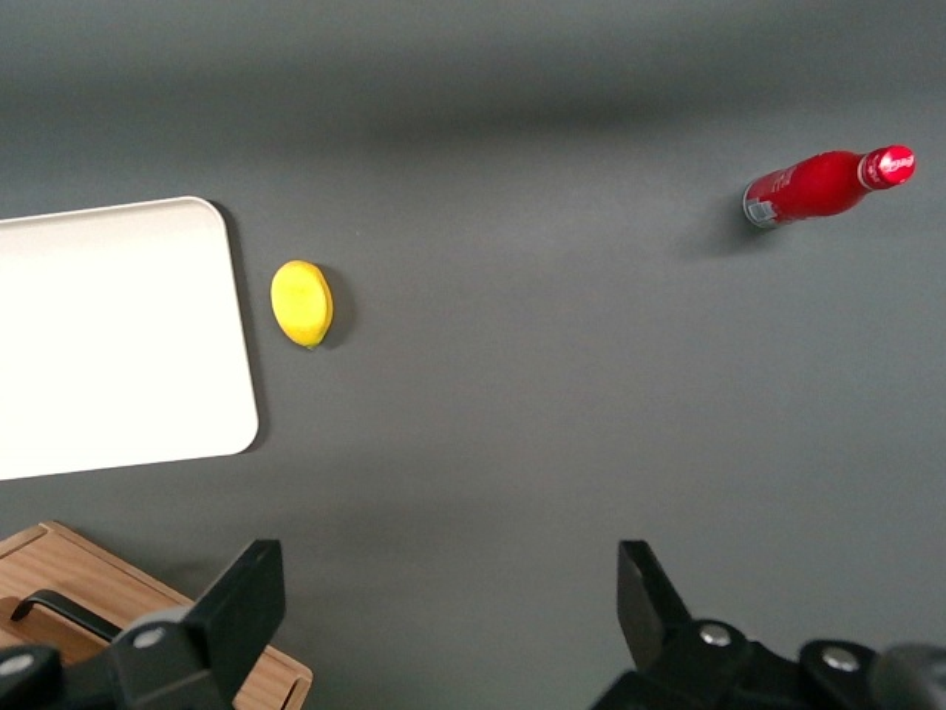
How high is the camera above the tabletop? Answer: Approximately 0.60 m
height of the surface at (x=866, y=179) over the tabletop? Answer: Approximately 0.18 m
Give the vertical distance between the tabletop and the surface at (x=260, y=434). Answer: Approximately 0.00 m
